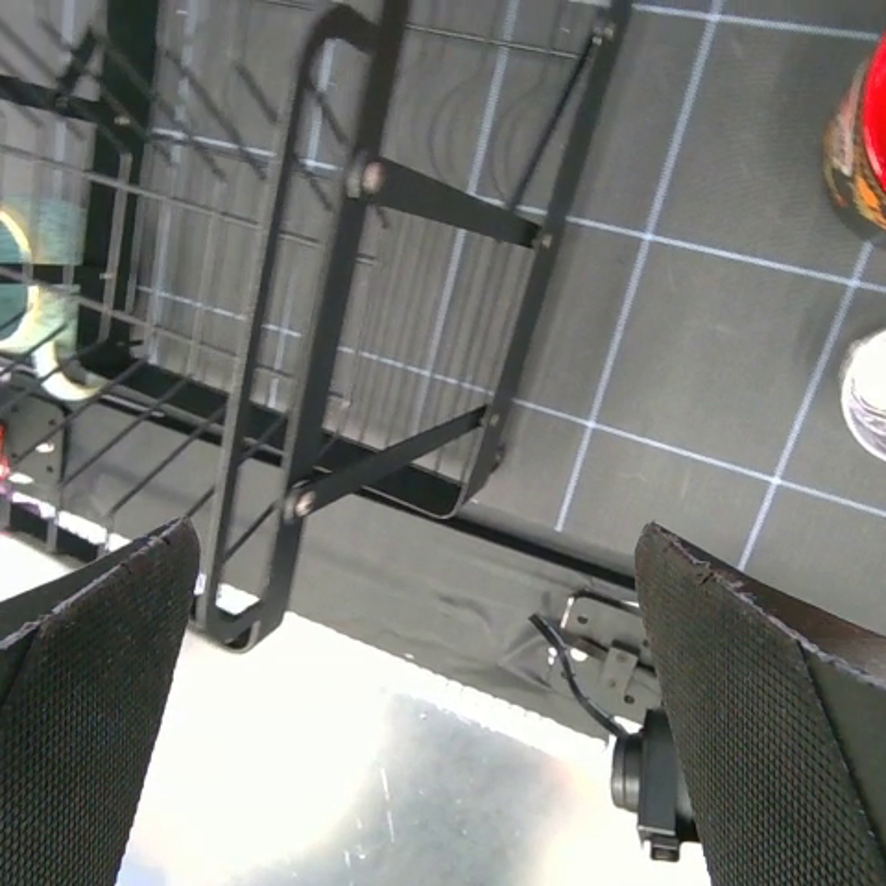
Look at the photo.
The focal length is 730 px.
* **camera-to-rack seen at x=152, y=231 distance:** 508 millimeters
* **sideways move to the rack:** left: 193 millimeters
